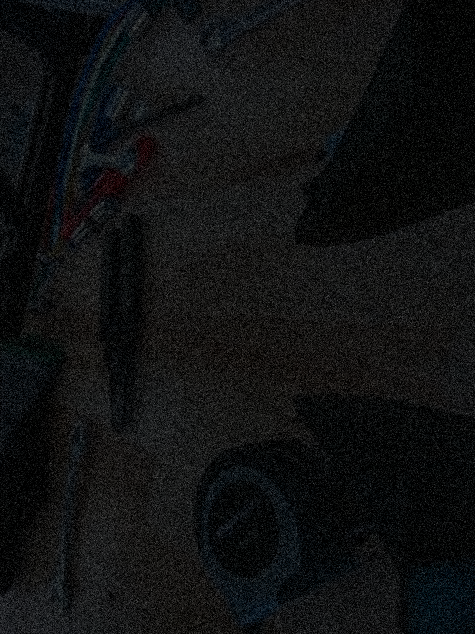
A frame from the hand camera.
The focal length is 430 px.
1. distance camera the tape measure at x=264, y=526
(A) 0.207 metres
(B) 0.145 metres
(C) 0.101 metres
(B)
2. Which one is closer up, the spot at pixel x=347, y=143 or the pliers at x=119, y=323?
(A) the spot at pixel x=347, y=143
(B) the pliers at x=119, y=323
(A)
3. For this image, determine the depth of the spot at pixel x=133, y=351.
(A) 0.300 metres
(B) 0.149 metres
(A)
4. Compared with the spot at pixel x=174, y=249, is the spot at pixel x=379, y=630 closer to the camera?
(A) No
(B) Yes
(B)
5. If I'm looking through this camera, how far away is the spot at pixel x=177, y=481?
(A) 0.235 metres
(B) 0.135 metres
(A)
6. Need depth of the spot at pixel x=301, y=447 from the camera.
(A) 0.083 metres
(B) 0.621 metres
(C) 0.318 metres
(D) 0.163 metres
(D)
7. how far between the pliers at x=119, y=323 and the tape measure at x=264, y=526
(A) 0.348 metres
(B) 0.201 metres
(B)
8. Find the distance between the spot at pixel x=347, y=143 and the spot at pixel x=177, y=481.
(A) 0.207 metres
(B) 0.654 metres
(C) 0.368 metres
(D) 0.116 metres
(A)
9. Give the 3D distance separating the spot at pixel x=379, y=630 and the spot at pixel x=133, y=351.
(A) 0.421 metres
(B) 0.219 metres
(B)
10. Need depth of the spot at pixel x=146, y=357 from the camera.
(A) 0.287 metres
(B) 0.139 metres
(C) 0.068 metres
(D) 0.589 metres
(A)
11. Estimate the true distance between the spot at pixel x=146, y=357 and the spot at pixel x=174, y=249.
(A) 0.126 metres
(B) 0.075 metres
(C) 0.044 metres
(B)
